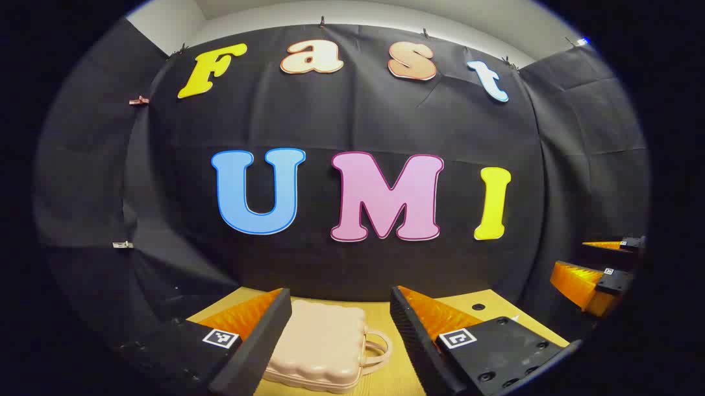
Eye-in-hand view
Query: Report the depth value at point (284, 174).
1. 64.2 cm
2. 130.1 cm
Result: 1
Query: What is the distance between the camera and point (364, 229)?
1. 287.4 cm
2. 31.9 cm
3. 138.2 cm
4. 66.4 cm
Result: 4
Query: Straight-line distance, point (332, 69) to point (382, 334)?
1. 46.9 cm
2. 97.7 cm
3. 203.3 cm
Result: 2
